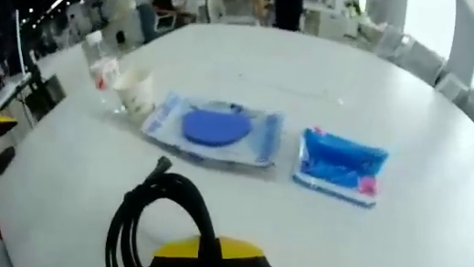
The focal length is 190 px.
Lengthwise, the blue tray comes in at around four inches.
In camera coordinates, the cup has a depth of eleven inches.
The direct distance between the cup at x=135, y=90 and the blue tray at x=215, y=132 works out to six inches.
